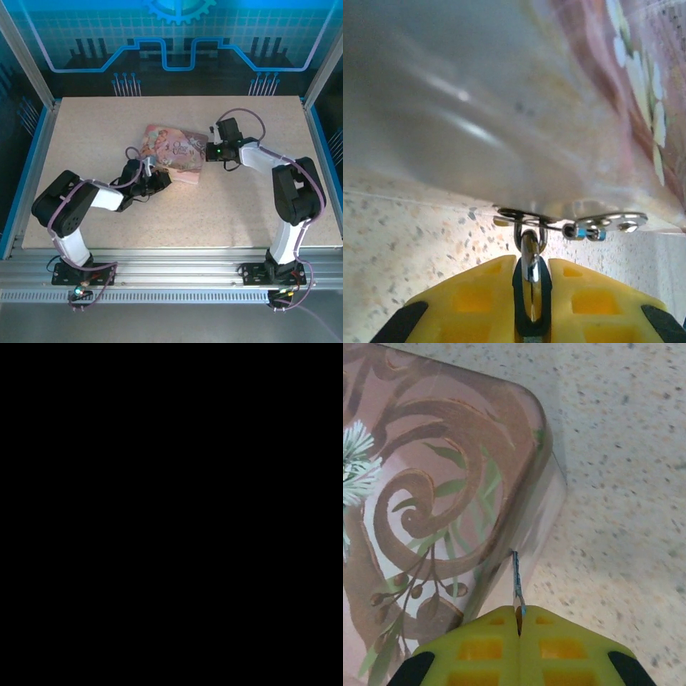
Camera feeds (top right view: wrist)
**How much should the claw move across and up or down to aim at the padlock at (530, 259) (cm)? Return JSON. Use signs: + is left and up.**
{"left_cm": 0.1, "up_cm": 2.1}

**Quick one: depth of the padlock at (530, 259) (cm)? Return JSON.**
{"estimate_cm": 7.1}

